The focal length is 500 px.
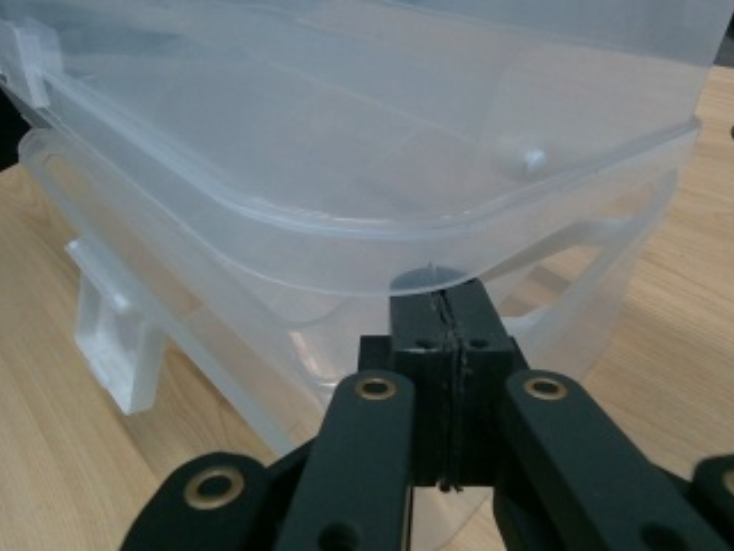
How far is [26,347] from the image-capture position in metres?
0.332

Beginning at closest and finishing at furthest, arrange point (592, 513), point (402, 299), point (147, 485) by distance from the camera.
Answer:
point (592, 513) < point (402, 299) < point (147, 485)

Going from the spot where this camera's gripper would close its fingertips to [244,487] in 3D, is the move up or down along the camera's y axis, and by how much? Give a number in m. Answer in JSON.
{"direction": "down", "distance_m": 0.018}

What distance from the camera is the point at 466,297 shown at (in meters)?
0.106

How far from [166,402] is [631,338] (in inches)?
9.95

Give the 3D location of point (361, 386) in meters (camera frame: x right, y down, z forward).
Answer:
(-0.001, 0.017, 0.075)

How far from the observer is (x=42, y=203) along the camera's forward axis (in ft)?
1.502

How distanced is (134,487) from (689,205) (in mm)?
358

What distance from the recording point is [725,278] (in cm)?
26.5

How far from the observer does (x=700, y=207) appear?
0.304 meters

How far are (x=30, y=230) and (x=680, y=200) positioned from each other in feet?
1.635

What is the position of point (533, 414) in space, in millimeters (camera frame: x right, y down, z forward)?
(23, 19, 67)

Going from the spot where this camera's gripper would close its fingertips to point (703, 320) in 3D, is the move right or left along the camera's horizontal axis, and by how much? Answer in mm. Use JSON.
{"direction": "right", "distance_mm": 161}

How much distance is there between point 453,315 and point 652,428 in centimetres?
18.0

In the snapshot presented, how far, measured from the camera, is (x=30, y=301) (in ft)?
1.193

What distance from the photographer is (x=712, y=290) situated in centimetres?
26.2

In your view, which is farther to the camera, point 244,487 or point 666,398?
point 666,398

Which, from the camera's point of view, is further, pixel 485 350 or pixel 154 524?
pixel 485 350

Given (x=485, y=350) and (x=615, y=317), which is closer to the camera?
(x=485, y=350)

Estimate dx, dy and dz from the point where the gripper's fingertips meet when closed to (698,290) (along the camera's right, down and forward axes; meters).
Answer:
(0.168, 0.002, 0.152)

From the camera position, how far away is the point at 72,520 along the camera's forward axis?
24.4 cm

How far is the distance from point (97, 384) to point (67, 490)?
62 mm

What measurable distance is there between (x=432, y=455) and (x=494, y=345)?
22mm

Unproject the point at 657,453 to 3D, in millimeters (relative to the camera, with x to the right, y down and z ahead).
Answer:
(127, 78, 212)

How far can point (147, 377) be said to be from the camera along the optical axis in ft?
0.697

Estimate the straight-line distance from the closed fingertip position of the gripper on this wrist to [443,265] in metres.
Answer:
0.010

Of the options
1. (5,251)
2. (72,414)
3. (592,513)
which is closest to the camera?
(592,513)
